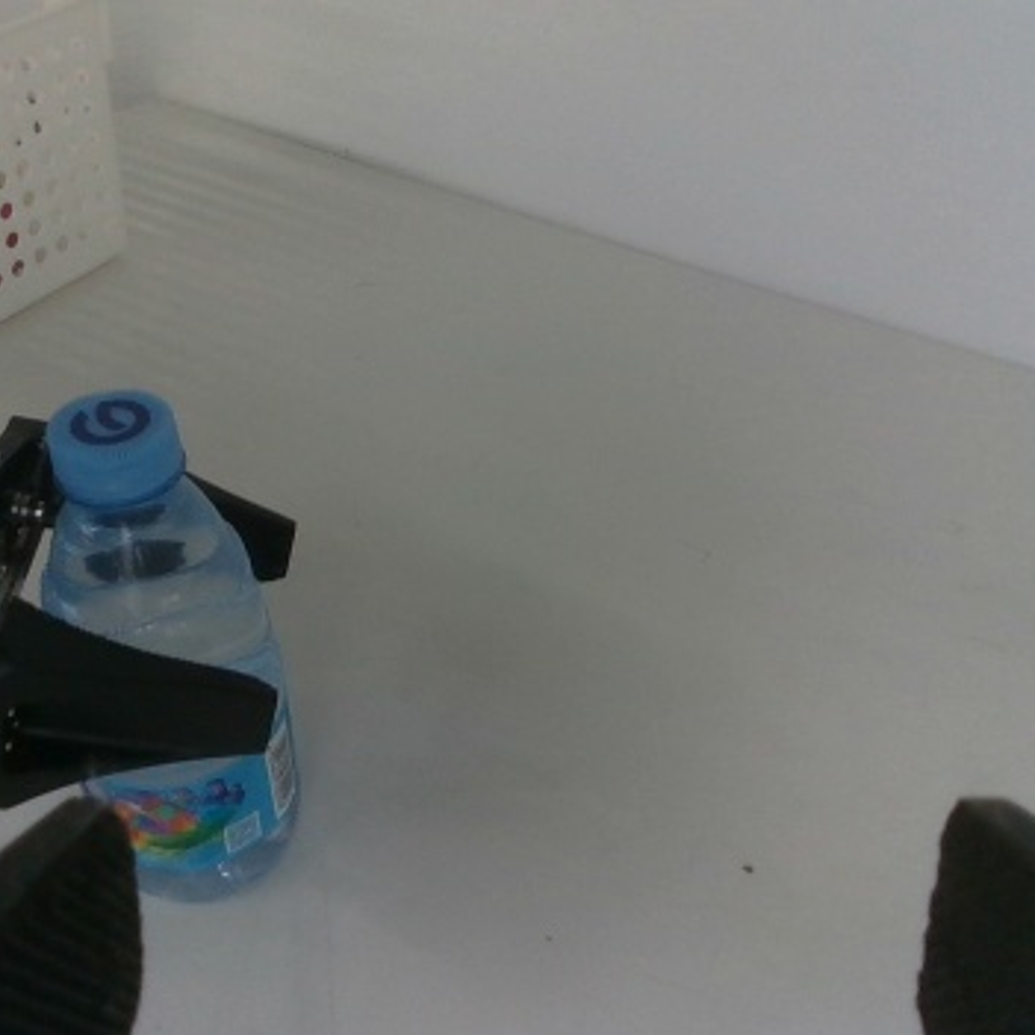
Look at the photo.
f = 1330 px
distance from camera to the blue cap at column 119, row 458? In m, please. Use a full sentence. In this image, the depth of the blue cap at column 119, row 458 is roughly 0.313 metres.
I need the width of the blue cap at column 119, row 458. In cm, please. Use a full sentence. The blue cap at column 119, row 458 is roughly 3.0 centimetres across.
